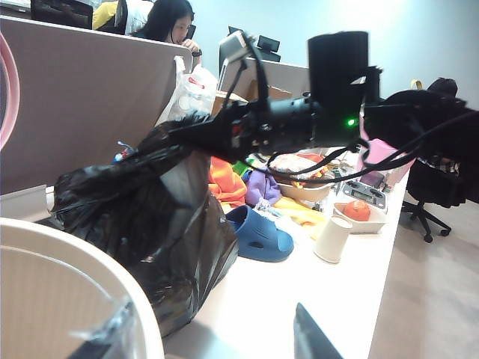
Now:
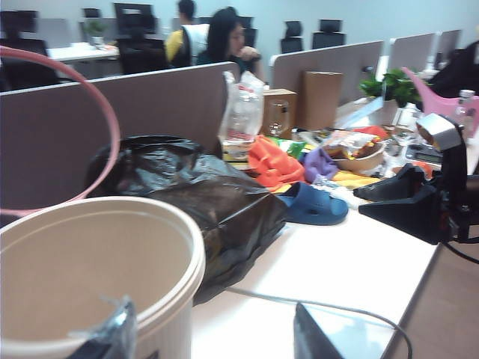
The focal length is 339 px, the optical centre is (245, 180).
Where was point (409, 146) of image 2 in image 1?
[347, 182]
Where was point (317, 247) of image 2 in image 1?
[261, 291]
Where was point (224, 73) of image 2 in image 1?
[175, 58]
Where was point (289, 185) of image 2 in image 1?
[228, 205]
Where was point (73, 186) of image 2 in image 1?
out of view
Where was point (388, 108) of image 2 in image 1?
hidden
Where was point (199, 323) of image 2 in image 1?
out of view
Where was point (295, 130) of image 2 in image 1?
hidden
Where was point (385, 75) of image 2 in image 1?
hidden
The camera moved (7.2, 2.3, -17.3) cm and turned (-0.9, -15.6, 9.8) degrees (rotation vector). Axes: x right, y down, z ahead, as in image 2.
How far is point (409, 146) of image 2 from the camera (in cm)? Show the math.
Same point in image 1: (347, 182)
Lens distortion: small
Corrected for the turn = (347, 182) rotated by (0.9, 15.6, -9.8) degrees = (457, 148)
Parallax in x = 457 - 409 = 48 px
Pixels from centre = 457 - 245 = 212 px
Depth = (focal length * move right - pixels from centre * move ahead) / parallax = (339 * 7.2 - 212 * (-17.3)) / 48 = (2440.8 - (-3667.6)) / 48 = 6108.4 / 48 = 127.3 cm
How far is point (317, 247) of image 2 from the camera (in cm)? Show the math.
Same point in image 1: (261, 291)
Lens distortion: small
Corrected for the turn = (261, 291) rotated by (0.9, 15.6, -9.8) degrees = (376, 279)
Parallax in x = 376 - 317 = 59 px
Pixels from centre = 376 - 245 = 131 px
Depth = (focal length * move right - pixels from centre * move ahead) / parallax = (339 * 7.2 - 131 * (-17.3)) / 59 = (2440.8 - (-2266.3)) / 59 = 4707.1 / 59 = 79.8 cm
